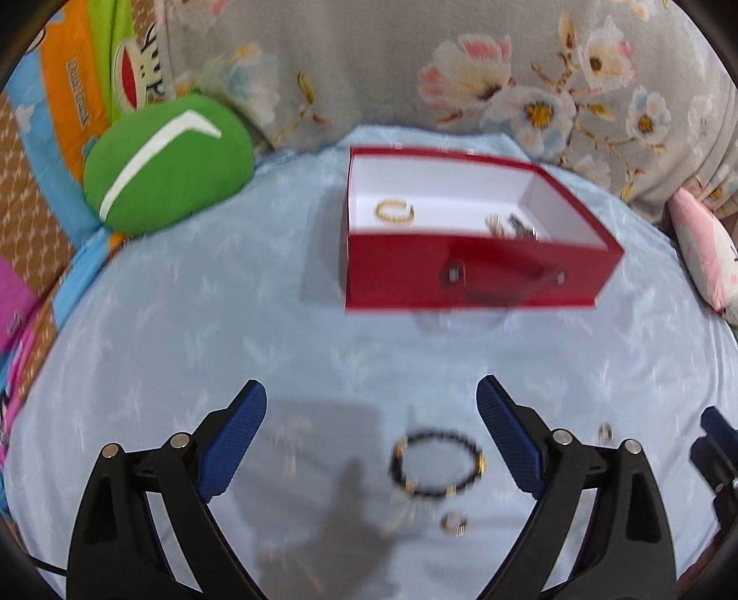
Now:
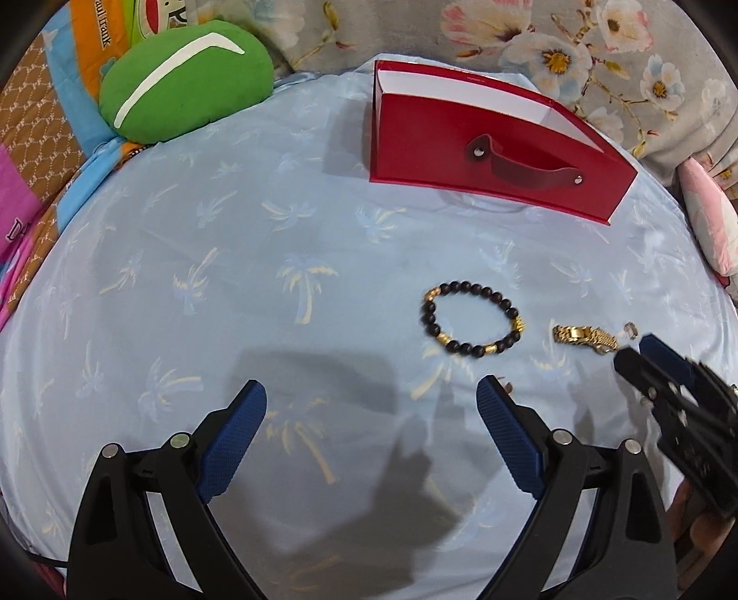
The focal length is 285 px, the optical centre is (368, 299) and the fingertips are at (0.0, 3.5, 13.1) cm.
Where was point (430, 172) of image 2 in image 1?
[405, 296]
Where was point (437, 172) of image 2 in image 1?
[412, 296]
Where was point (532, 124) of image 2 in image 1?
[509, 238]
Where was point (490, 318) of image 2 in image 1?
[455, 458]
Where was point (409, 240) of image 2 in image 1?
[382, 386]
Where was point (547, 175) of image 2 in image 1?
[526, 287]
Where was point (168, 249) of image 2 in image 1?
[163, 385]
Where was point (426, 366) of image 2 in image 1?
[392, 511]
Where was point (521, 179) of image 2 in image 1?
[500, 295]
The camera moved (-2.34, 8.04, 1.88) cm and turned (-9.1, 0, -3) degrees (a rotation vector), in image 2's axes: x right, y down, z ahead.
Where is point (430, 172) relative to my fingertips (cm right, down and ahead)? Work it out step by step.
Match in image 1: (405, 296)
Lens distortion: too large to triangulate
Depth ≈ 25.3 cm
Right of the camera ≈ 6.0 cm
Down from the camera ≈ -12.4 cm
Offset = (right, down, depth) - fingertips = (6.0, -12.4, 25.3) - (0.0, 3.5, 13.1) = (6.0, -15.9, 12.2) cm
Between the fingers? no
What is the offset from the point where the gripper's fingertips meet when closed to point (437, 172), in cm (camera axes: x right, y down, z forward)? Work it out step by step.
Match in image 1: (412, 296)
Lens distortion: too large to triangulate
Depth ≈ 25.3 cm
Right of the camera ≈ 6.7 cm
Down from the camera ≈ -12.5 cm
Offset = (right, down, depth) - fingertips = (6.7, -12.5, 25.3) - (0.0, 3.5, 13.1) = (6.7, -16.0, 12.2) cm
Between the fingers? no
